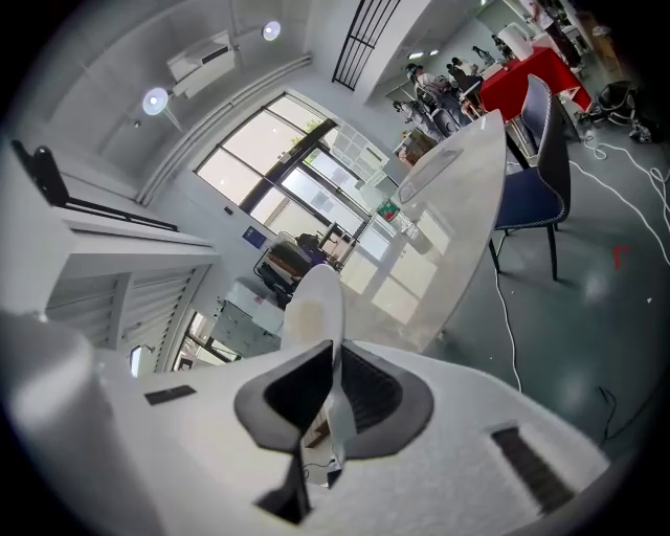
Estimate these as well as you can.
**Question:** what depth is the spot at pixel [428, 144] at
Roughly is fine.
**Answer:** Maybe 348 centimeters.

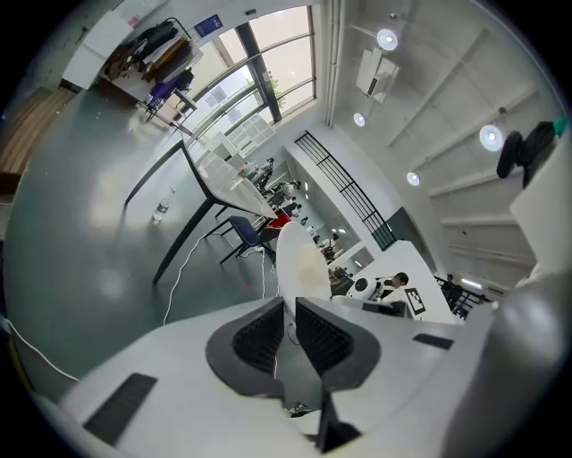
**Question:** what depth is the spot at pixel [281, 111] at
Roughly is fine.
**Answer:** Maybe 415 centimeters.

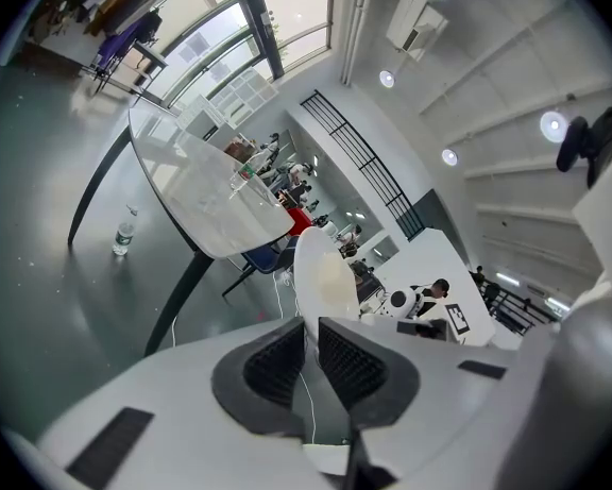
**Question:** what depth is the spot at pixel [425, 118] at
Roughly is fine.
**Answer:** Maybe 392 centimeters.

